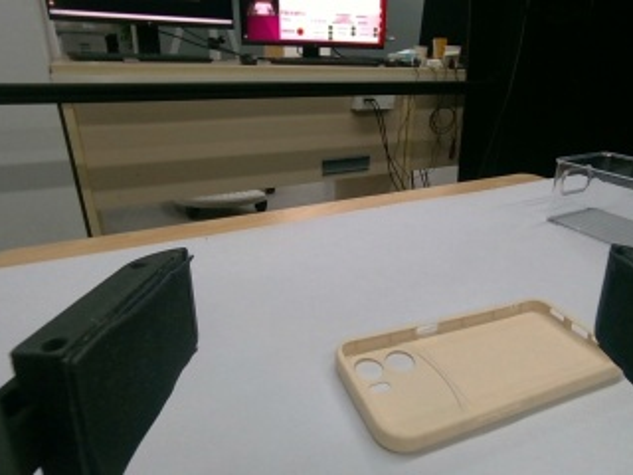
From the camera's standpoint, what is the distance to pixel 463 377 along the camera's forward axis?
0.25 metres

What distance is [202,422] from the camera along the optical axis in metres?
0.23

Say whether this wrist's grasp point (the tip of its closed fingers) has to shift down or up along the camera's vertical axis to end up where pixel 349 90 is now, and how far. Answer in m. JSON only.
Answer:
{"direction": "up", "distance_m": 0.436}

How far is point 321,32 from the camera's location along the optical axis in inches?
70.89

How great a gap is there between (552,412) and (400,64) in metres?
1.72

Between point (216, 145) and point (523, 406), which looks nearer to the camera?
point (523, 406)

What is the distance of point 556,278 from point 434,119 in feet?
5.04

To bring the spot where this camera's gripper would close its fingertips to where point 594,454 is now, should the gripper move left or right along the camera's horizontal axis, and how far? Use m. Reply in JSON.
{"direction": "right", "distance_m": 0.116}

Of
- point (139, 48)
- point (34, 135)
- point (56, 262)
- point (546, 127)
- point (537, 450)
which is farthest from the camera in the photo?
point (139, 48)

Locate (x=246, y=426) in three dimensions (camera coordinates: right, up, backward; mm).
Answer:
(-35, -96, -222)

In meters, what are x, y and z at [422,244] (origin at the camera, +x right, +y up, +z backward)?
(0.108, -0.007, -0.429)

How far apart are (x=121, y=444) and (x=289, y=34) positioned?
192.1cm

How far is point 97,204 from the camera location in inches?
54.79

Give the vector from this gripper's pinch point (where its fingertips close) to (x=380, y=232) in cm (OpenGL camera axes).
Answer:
(5.1, 1.3, -34.7)

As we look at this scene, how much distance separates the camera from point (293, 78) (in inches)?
57.33

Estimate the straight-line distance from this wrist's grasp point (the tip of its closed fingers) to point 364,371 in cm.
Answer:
16.4

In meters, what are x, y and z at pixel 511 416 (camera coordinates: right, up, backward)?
(0.104, -0.096, -0.221)

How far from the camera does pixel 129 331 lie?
0.232ft

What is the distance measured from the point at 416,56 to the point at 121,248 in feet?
5.79

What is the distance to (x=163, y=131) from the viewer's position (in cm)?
138.0

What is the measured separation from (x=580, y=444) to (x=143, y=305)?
0.740 ft

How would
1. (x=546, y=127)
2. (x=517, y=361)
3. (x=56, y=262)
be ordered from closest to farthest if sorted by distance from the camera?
(x=517, y=361) → (x=56, y=262) → (x=546, y=127)

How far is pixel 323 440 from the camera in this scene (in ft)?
0.70

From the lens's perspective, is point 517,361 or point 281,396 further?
point 517,361

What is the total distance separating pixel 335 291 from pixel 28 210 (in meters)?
1.26

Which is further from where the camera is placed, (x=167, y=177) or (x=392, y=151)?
(x=392, y=151)

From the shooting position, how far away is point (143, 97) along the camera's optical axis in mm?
1040
